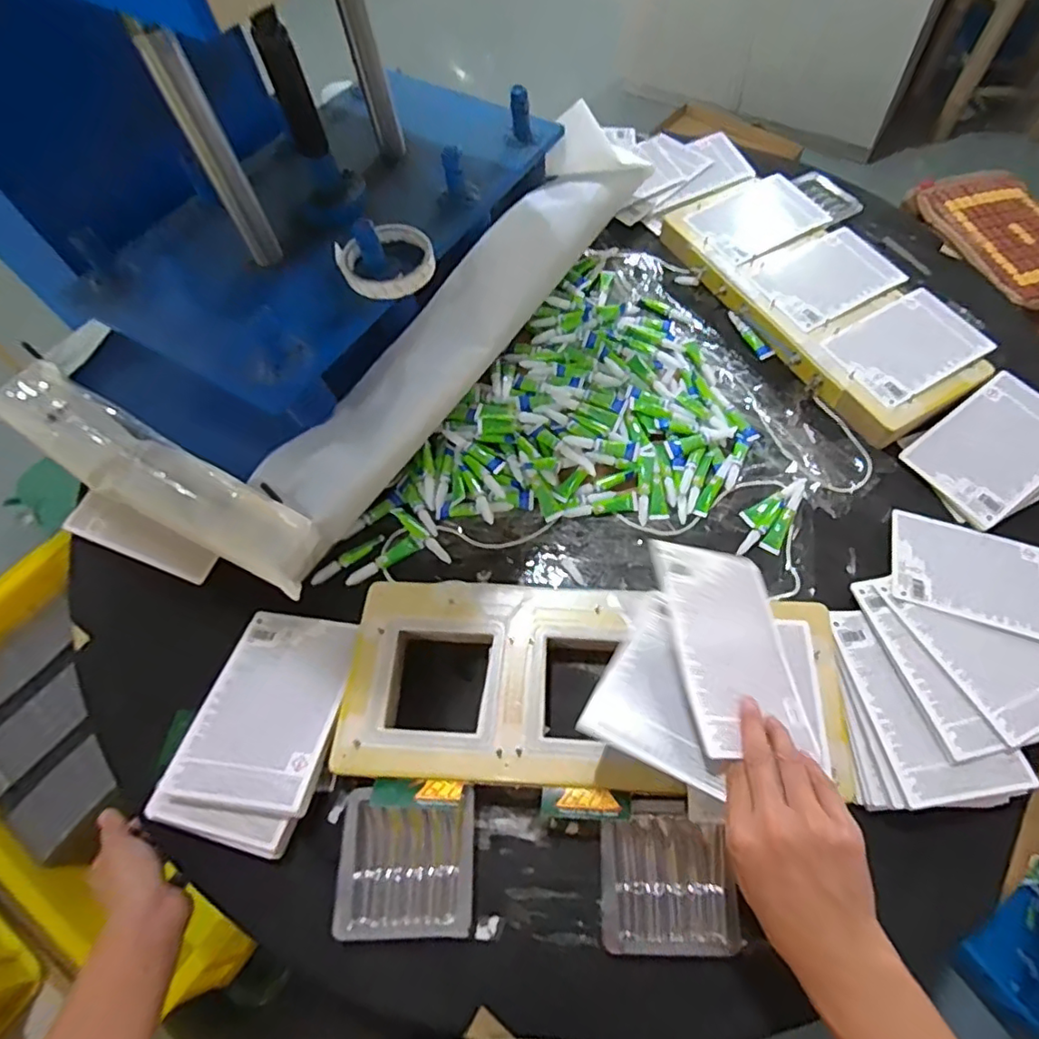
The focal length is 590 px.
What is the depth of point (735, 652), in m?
0.452
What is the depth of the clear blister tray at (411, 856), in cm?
47.1
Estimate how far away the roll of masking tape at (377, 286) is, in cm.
58.4
